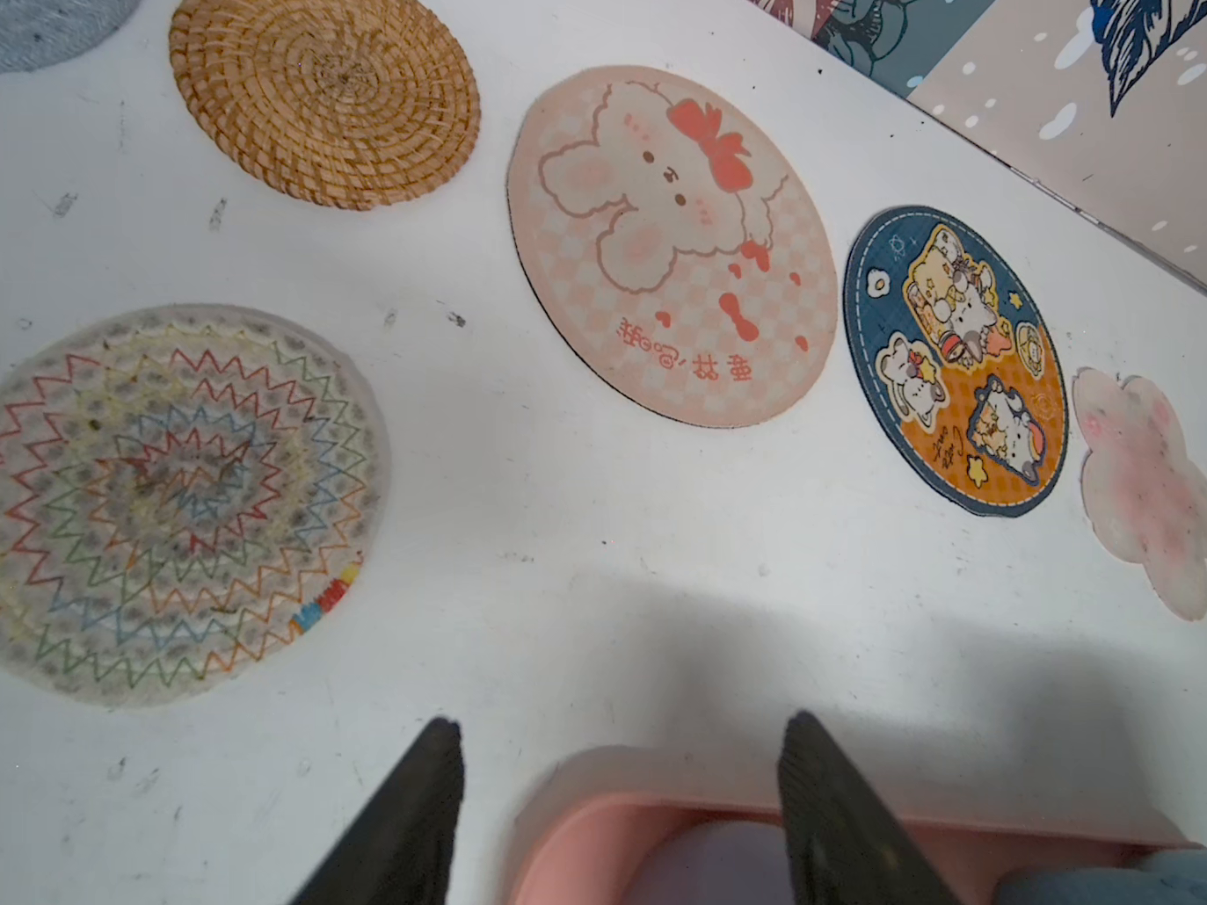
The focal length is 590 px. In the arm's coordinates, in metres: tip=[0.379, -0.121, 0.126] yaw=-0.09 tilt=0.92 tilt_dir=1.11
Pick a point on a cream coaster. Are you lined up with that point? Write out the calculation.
Cream coaster: pixel (157, 503)
Where the gripper would land if lowered straight down: (466, 690)
Gap right in the image ≈ -0.092 m
Gap up in the image ≈ 0.048 m
Image right, in the arm's axes = (cos(yaw), sin(yaw)) = (cos(-0.09), sin(-0.09)) = (0.996, -0.090)
Image up, in the arm's axes = (-sin(yaw), cos(yaw)) = (0.090, 0.996)
Move = gap right × image right + gap up × image up = -0.092 × (0.996, -0.090) + 0.048 × (0.090, 0.996) = (-0.087, 0.056) m
Goal = tip + move = (0.379, -0.121) + (-0.087, 0.056) = (0.292, -0.065) m
Length of the move = √((-0.087)² + 0.056²) = 0.103 m
Lined up (within 0.02 m)? 0.103 ≥ 0.02, so no
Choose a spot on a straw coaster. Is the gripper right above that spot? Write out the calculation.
Straw coaster: pixel (324, 79)
Where the gripper would land if lowered straight down: (466, 690)
Gap right in the image ≈ -0.073 m
Gap up in the image ≈ 0.202 m
Image right, in the arm's axes = (cos(yaw), sin(yaw)) = (cos(-0.09), sin(-0.09)) = (0.996, -0.090)
Image up, in the arm's axes = (-sin(yaw), cos(yaw)) = (0.090, 0.996)
Move = gap right × image right + gap up × image up = -0.073 × (0.996, -0.090) + 0.202 × (0.090, 0.996) = (-0.055, 0.208) m
Goal = tip + move = (0.379, -0.121) + (-0.055, 0.208) = (0.324, 0.087) m
Length of the move = √((-0.055)² + 0.208²) = 0.215 m
Lined up (within 0.02 m)? 0.215 ≥ 0.02, so no
